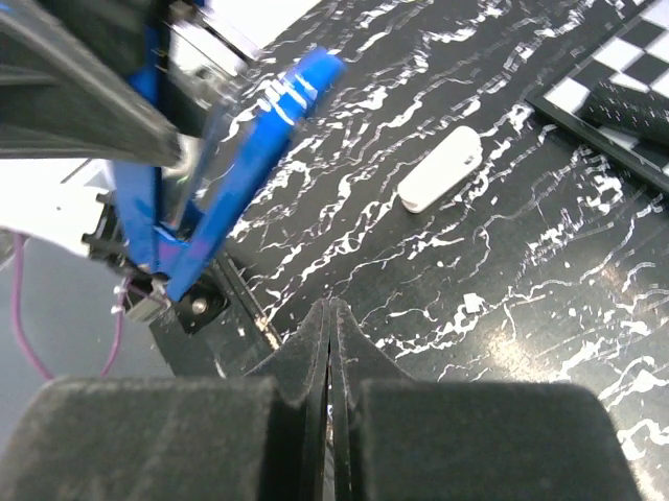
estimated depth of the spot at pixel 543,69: 50.0 centimeters.
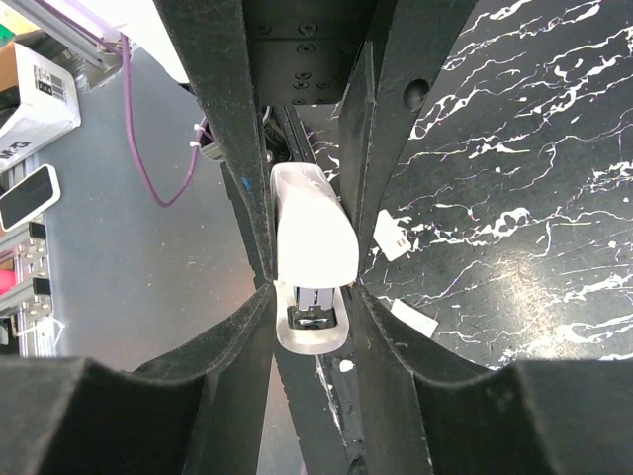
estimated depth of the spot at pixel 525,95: 45.0 centimeters.
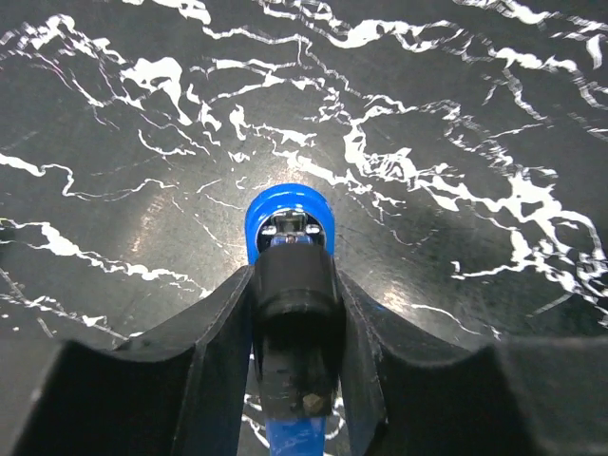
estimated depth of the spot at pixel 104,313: 22.6 centimeters.
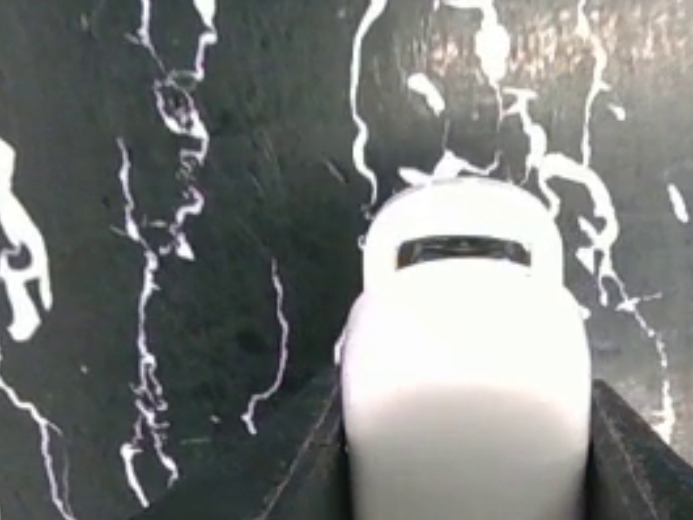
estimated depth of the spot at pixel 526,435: 11.3 centimeters.
